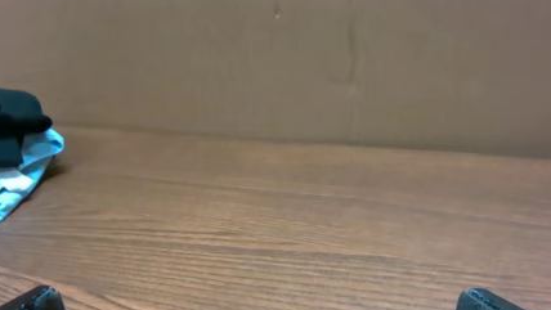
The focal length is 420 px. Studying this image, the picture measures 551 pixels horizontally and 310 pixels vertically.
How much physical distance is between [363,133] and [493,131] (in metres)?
0.173

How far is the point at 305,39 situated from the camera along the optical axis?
1.908ft

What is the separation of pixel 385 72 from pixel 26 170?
50.9cm

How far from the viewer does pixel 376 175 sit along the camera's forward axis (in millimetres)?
551

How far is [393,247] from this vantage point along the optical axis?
41.2 centimetres

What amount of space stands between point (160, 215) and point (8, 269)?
0.164m

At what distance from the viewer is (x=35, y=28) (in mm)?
731

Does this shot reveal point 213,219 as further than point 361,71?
No

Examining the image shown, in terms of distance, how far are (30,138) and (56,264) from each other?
0.762ft

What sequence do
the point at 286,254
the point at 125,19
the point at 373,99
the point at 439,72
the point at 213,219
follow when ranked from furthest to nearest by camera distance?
the point at 125,19 > the point at 373,99 > the point at 439,72 > the point at 213,219 > the point at 286,254

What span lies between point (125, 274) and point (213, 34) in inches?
14.69

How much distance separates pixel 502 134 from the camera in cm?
57.2

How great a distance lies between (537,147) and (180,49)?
52.8cm

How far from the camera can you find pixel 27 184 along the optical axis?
0.539m

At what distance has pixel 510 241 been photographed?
41.0 centimetres

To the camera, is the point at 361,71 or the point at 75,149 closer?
the point at 361,71

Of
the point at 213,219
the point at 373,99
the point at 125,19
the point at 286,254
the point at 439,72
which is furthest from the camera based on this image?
the point at 125,19

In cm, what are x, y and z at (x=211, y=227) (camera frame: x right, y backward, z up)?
(-7.1, -46.4, -8.1)

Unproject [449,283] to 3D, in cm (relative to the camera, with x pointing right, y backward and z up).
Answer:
(15.0, -36.4, -11.1)

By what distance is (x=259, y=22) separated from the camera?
1.930 ft

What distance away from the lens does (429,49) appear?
0.544 metres

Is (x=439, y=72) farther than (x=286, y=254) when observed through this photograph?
Yes

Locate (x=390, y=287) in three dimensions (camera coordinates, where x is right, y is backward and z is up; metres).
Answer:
(0.099, -0.363, -0.114)
